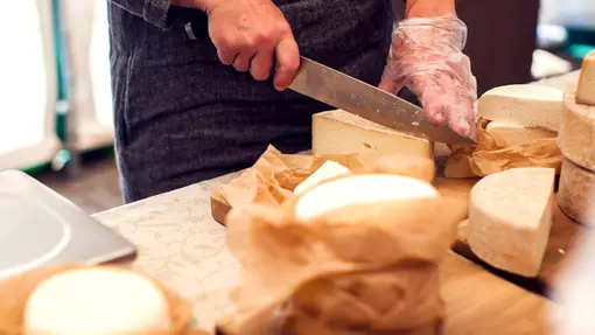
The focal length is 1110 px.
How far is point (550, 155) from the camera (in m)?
1.321
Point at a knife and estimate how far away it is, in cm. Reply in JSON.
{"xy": [354, 97], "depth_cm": 129.2}
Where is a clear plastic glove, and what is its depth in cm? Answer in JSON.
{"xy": [434, 70], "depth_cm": 137.0}
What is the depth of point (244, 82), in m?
1.376
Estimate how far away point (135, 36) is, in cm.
139.4
